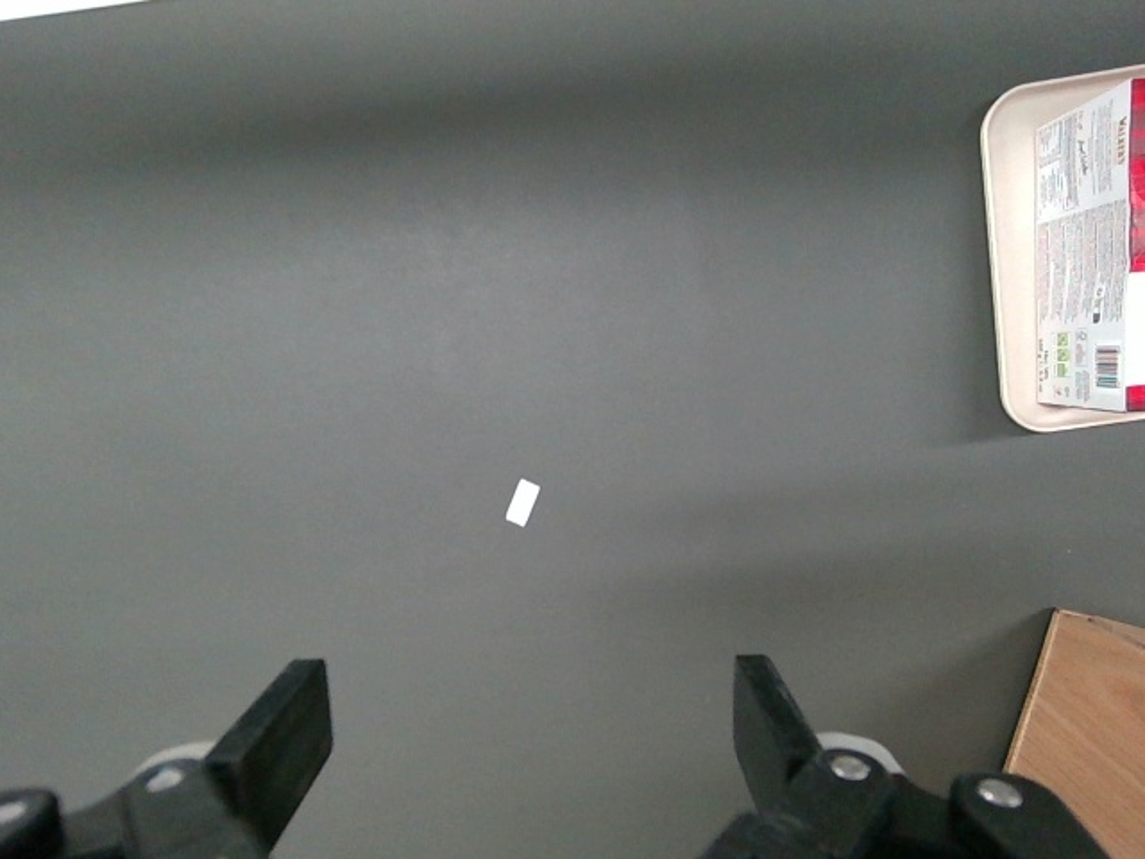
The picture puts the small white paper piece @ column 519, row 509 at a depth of 0.580 m.
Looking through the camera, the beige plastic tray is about 0.521 m away.
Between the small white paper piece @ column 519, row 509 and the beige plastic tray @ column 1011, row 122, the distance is 0.483 m.
